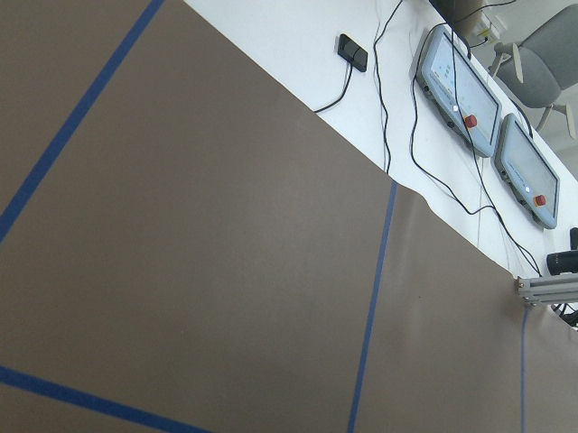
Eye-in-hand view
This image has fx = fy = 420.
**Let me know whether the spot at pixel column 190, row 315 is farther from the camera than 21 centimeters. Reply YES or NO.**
YES

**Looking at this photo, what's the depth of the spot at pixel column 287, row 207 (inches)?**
The spot at pixel column 287, row 207 sits 19.7 inches from the camera.

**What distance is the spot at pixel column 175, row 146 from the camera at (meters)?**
The spot at pixel column 175, row 146 lies at roughly 0.427 meters from the camera.

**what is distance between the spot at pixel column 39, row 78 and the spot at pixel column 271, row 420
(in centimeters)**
In the real scene, the spot at pixel column 39, row 78 and the spot at pixel column 271, row 420 are separated by 38.6 centimeters, point to point.

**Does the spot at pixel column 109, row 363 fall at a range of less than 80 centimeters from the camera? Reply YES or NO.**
YES

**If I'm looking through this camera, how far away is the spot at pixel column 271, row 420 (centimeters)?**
The z-distance from the camera to the spot at pixel column 271, row 420 is 42.2 centimeters.

